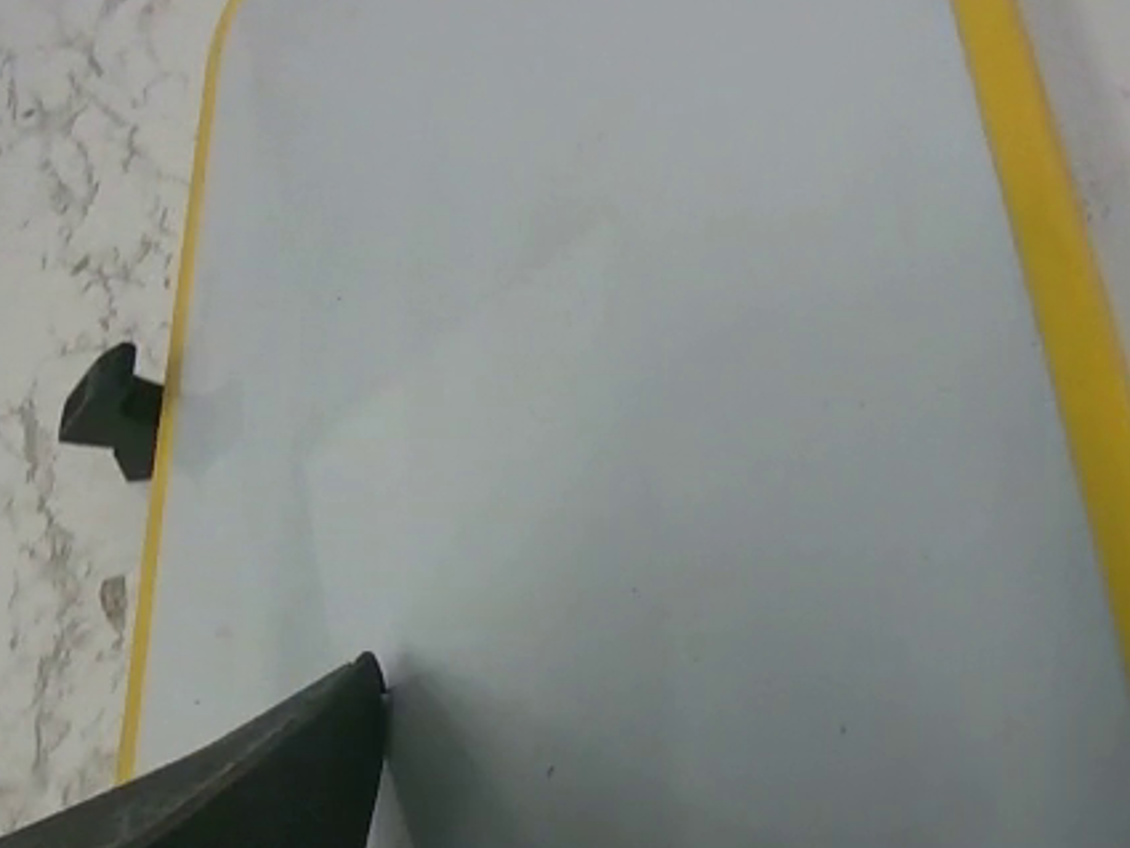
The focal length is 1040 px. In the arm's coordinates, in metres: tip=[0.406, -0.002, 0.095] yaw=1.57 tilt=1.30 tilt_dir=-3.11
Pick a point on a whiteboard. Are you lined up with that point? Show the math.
Whiteboard: at (655, 439)
Going straight down, the gripper lands at: (685, 692)
Error right in the picture ≈ -0.001 m
Error up in the picture ≈ 0.025 m
Picture right, in the arm's axes = (cos(yaw), sin(yaw)) = (cos(1.57), sin(1.57)) = (0.001, 1.000)
Picture up, in the arm's axes = (-sin(yaw), cos(yaw)) = (-1.000, 0.001)
Move = error right * picture right + error up * picture up = -0.001 * (0.001, 1.000) + 0.025 * (-1.000, 0.001) = (-0.025, -0.001) m
Target = tip + move = (0.406, -0.002) + (-0.025, -0.001) = (0.381, -0.003) m
Length of the move = sqrt((-0.025)^2 + (-0.001)^2) = 0.025 m
Lined up (within 0.02 m)? 0.025 >= 0.02, so no
